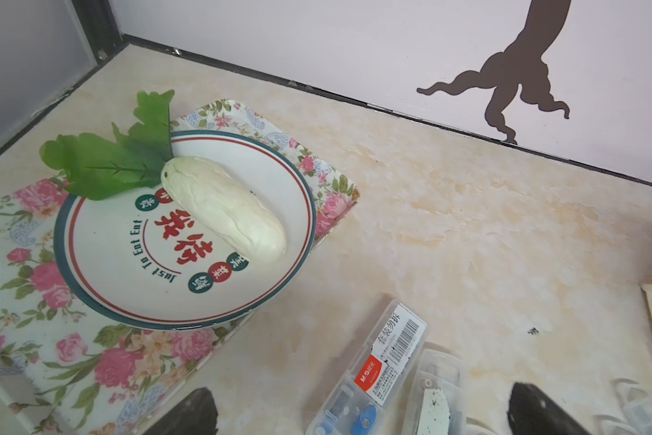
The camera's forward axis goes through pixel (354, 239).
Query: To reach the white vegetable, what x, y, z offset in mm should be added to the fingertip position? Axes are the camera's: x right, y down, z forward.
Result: [-130, -87, 158]
